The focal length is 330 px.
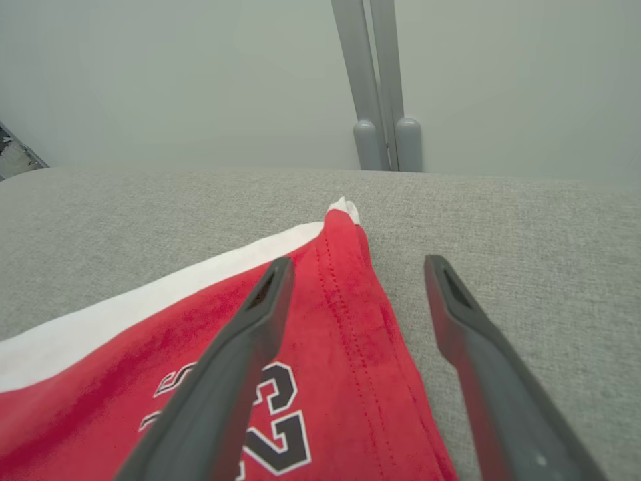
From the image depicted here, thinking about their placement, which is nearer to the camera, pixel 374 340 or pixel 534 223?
pixel 374 340

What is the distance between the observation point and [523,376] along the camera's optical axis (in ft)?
0.212

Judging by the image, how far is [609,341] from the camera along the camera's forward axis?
12.8cm

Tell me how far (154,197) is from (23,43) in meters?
0.621

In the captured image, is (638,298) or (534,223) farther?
(534,223)

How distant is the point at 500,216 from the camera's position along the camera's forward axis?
0.194 metres

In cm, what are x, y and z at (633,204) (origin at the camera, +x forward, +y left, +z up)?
(17.8, -18.6, 2.1)

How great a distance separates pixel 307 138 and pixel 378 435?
1.706 feet

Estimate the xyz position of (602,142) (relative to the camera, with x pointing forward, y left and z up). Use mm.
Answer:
(409, -381, 133)

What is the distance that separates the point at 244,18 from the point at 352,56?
0.164 metres

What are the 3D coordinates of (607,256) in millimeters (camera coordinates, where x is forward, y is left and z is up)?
(157, -149, -8)

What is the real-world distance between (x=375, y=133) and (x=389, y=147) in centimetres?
4.0

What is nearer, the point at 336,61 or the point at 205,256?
the point at 205,256

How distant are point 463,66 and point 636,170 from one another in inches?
11.37

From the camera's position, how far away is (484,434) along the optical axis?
63 millimetres

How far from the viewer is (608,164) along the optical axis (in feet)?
1.402

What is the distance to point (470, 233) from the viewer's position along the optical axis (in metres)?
0.189

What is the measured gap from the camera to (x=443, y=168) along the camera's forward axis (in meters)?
0.528

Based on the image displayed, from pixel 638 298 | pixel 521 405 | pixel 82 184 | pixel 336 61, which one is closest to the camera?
pixel 521 405

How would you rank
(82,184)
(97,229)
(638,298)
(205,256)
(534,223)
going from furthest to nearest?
(82,184)
(97,229)
(205,256)
(534,223)
(638,298)

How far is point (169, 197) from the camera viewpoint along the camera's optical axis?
297 mm

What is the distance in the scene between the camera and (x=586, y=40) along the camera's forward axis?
1.103 feet

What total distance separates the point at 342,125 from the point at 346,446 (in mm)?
487
